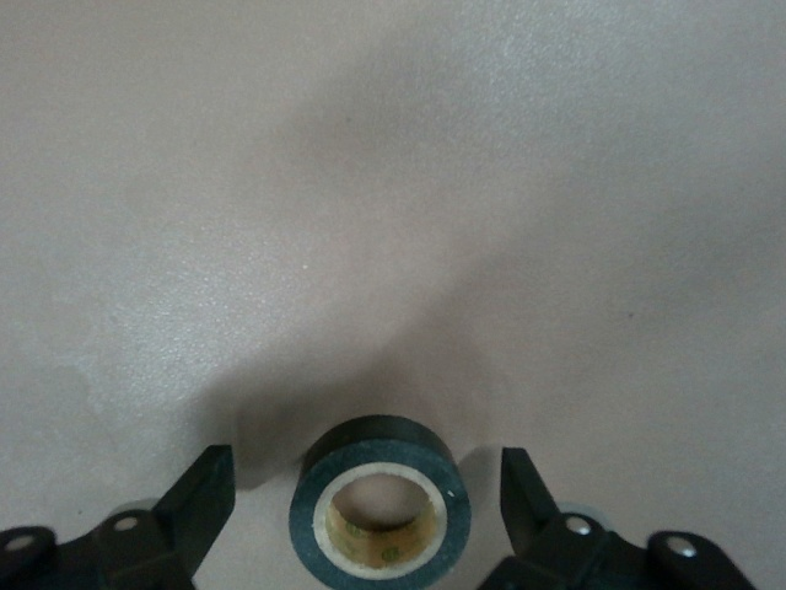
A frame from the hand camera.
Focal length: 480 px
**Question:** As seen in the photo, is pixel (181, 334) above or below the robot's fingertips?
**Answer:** Above.

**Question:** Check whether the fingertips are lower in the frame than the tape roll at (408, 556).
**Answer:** No.

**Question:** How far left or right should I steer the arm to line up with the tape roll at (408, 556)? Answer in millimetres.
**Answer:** 14mm to the right.

